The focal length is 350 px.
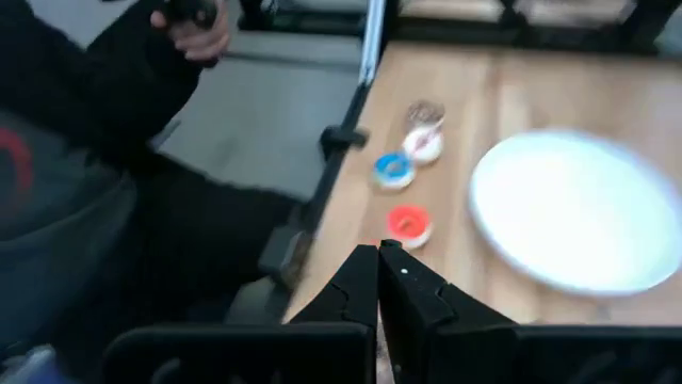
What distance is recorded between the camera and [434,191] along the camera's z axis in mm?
389

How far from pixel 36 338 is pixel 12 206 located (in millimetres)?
170

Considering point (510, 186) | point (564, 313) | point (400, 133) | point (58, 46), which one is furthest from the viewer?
point (58, 46)

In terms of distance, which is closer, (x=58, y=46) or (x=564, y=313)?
(x=564, y=313)

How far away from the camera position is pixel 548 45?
0.50 metres

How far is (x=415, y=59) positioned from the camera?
53.1cm

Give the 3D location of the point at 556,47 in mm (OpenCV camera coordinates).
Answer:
(315, -215, 502)

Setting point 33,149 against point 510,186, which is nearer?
point 510,186

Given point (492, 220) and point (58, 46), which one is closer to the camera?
point (492, 220)

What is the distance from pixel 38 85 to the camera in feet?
1.60

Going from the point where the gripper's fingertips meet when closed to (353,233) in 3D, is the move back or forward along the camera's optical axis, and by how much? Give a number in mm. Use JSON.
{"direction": "forward", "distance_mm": 259}

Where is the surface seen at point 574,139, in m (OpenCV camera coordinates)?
(0.262, -0.062, 0.386)

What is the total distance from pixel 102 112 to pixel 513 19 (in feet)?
2.20

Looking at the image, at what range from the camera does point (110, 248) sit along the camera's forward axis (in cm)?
53.9

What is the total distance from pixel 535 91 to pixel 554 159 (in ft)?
0.45

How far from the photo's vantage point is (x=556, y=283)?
30.2cm

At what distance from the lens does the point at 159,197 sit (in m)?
0.65

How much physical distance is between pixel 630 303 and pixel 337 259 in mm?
266

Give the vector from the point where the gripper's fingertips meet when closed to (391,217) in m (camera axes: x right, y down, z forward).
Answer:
(0.040, 0.005, 0.244)

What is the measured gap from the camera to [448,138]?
0.43m

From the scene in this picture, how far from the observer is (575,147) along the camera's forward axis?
0.38 metres

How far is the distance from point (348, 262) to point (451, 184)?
33.3cm

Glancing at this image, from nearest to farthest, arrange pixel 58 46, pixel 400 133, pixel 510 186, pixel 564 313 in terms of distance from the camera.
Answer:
pixel 564 313, pixel 510 186, pixel 400 133, pixel 58 46

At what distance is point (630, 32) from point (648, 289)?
0.37m

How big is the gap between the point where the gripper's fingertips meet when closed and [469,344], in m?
0.07

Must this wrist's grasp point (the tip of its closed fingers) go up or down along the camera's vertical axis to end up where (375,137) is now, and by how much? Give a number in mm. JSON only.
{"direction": "up", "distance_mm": 92}

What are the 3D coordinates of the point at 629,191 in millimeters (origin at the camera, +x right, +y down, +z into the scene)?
(292, -3, 348)
